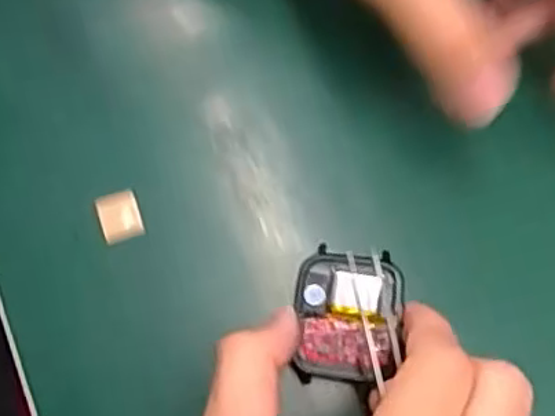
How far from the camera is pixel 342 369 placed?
0.278m

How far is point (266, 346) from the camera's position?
0.842 ft

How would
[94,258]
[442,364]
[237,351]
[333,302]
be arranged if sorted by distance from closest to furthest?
[442,364], [237,351], [333,302], [94,258]

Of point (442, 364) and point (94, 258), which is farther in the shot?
point (94, 258)

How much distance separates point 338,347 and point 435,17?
4.65 inches

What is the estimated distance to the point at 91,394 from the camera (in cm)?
30.8

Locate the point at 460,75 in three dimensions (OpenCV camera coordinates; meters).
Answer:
(0.061, -0.044, 0.260)

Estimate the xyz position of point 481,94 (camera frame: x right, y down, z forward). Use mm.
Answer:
(68, -38, 264)

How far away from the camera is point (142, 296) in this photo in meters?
0.325

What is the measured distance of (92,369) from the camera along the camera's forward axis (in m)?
0.312

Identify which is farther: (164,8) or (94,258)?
(164,8)

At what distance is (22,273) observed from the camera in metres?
0.311

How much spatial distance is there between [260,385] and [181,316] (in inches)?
3.41

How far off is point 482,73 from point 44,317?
19.1 centimetres

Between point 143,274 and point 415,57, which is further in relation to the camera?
point 143,274

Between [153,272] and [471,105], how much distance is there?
14.7cm

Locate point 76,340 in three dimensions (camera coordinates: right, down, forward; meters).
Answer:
(-0.081, 0.054, 0.313)

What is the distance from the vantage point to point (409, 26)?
254 millimetres

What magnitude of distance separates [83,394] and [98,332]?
0.025 metres

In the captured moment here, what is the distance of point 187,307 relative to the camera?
12.96 inches

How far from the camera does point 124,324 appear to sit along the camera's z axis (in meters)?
0.320

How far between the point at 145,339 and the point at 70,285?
0.037 metres

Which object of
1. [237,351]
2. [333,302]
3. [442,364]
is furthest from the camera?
[333,302]
